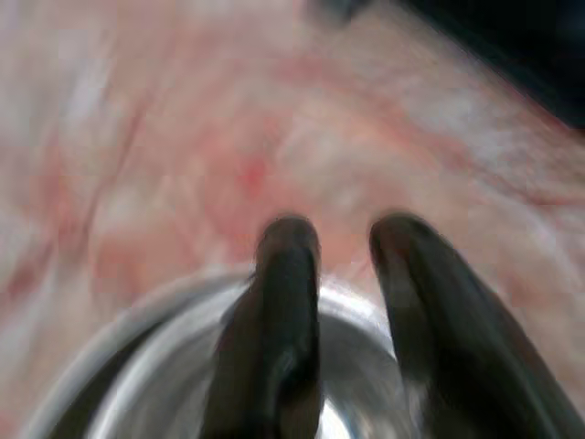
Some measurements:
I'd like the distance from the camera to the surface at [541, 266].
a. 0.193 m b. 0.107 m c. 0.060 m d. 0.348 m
d. 0.348 m
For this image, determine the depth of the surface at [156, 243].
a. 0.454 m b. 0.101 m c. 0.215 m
c. 0.215 m
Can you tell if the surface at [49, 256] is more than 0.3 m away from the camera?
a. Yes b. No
b. No
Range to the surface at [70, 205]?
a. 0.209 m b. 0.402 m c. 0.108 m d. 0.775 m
a. 0.209 m
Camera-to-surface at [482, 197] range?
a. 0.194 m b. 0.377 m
b. 0.377 m
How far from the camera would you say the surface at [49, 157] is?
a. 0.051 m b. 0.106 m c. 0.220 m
c. 0.220 m
